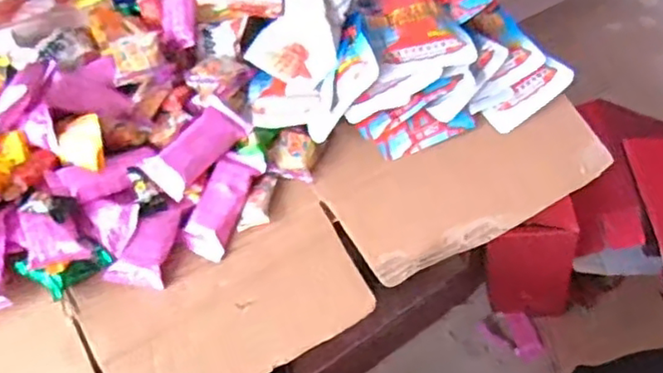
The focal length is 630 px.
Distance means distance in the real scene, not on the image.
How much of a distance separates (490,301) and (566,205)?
228mm

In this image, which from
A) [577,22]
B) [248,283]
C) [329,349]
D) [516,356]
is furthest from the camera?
[577,22]

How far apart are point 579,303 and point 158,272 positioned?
0.693 metres

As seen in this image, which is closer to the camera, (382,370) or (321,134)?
(321,134)

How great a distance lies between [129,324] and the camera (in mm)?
535

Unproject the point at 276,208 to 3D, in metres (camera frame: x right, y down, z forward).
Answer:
(-0.048, 0.020, 0.587)

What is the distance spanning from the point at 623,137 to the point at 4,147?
81.7cm

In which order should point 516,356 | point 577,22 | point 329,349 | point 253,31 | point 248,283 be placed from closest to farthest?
1. point 248,283
2. point 253,31
3. point 329,349
4. point 516,356
5. point 577,22

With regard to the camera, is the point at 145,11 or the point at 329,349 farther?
the point at 329,349

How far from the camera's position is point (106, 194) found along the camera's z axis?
0.566m

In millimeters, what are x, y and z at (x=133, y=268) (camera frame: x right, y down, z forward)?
(-161, 69, 544)

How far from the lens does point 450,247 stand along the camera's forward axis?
0.572 metres

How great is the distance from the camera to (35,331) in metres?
0.526

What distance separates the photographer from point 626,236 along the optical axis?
0.892 metres

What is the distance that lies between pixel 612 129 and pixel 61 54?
2.490 feet

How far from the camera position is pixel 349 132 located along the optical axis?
0.624 meters

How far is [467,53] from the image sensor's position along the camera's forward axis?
574mm

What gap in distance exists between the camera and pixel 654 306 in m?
0.950

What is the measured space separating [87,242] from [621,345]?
2.628 feet

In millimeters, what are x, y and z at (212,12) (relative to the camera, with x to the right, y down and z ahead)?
(-115, -172, 657)

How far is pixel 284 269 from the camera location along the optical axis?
56.4cm

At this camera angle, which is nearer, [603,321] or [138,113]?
[138,113]

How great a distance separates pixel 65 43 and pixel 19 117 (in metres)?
0.097
